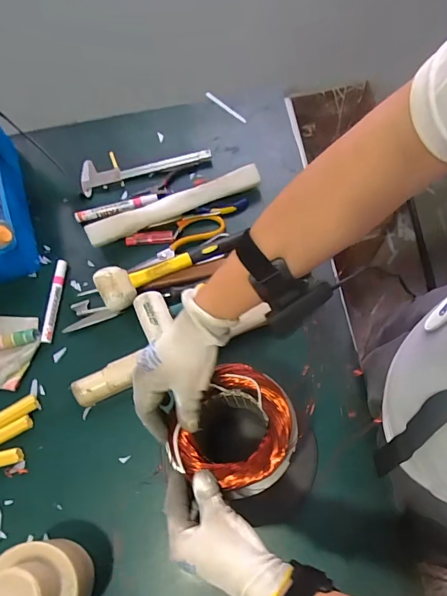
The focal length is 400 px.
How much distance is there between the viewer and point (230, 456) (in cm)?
53.9

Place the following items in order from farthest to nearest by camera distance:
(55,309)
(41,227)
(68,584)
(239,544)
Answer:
(41,227) > (55,309) > (68,584) > (239,544)

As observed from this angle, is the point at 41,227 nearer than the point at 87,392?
No

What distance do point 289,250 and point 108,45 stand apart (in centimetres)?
138.3

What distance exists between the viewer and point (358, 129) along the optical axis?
30.8 centimetres

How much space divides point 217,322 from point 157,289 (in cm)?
30.4

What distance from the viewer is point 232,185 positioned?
72.2cm

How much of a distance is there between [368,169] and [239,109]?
1.944 feet

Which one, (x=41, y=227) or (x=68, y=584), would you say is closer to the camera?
(x=68, y=584)

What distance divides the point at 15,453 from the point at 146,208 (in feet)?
1.43

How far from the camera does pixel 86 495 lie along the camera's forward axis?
560 mm

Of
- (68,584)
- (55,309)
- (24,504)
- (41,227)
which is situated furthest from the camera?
(41,227)

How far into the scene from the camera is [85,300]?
0.69 meters

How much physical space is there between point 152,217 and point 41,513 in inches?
19.31

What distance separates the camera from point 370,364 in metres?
0.52

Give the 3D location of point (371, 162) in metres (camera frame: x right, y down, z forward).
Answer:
(0.106, -0.092, 0.292)

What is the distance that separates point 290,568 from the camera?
30.0 cm

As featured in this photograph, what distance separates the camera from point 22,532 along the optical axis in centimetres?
54.6

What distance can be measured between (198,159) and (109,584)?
2.298ft

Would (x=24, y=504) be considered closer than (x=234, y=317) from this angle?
No

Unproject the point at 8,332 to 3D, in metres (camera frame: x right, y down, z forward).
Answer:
(-0.340, 0.065, 0.679)

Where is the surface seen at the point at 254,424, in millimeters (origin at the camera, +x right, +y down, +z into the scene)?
(46, 188, 555)

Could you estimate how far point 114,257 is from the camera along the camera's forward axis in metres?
0.73
